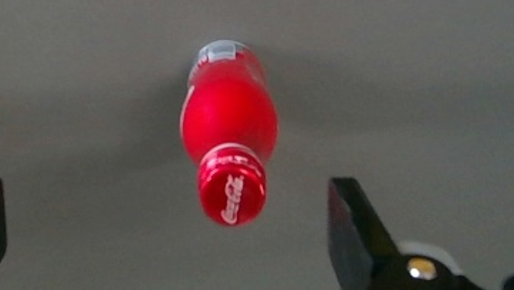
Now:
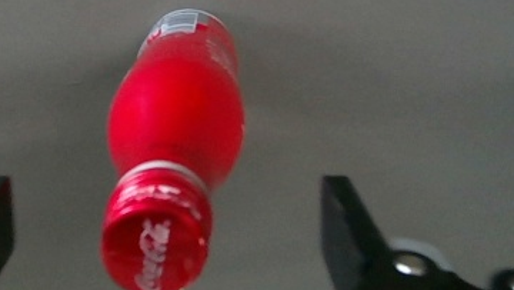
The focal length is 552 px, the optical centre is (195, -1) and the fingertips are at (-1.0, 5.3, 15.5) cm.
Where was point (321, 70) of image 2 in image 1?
[330, 88]
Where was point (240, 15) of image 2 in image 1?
[266, 45]
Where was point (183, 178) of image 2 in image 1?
[247, 152]
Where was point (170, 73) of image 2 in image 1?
[224, 88]
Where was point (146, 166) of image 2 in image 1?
[221, 146]
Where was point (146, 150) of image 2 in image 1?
[217, 138]
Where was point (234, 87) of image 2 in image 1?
[269, 98]
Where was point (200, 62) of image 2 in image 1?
[244, 80]
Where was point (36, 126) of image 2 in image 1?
[103, 133]
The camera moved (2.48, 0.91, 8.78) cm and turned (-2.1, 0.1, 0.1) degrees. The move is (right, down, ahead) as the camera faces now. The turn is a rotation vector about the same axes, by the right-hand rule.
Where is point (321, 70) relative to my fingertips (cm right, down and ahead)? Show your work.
In image 1: (330, 88)
Lens distortion: small
Without the rotation = (330, 88) rotated by (2.1, -0.1, -0.1) degrees = (328, 67)
Parallax in x = 328 - 321 = 7 px, too small to triangulate
Depth: about 31.4 cm
Right of the camera = (x - centre x) * depth / focal length = (321 - 195) * 31.4 / 552 = 7.2 cm
Down from the camera = (y - centre y) * depth / focal length = (70 - (-1)) * 31.4 / 552 = 4.0 cm
Offset = (right, down, depth) - fingertips = (7.2, 4.0, 31.4) - (-1.0, 5.3, 15.5) = (8.2, -1.3, 15.9) cm
If I closed now, would that point be between the fingertips? no
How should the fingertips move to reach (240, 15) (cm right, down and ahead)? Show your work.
In image 1: (266, 45)
Lens distortion: small
Without the rotation = (266, 45) rotated by (2.1, -0.1, -0.1) degrees = (265, 25)
Parallax in x = 265 - 240 = 25 px
Pixels from centre = 265 - 195 = 70 px
Depth = (focal length * move right - pixels from centre * move ahead) / parallax = (552 * 2.48 - 70 * 8.78) / 25 = (1368.96 - 614.6) / 25 = 754.36 / 25 = 30.2 cm
Right of the camera = (x - centre x) * depth / focal length = (240 - 195) * 30.2 / 552 = 2.5 cm
Down from the camera = (y - centre y) * depth / focal length = (15 - (-1)) * 30.2 / 552 = 0.9 cm
Offset = (right, down, depth) - fingertips = (2.5, 0.9, 30.2) - (-1.0, 5.3, 15.5) = (3.5, -4.4, 14.7) cm
If I closed now, would that point be between the fingertips? no
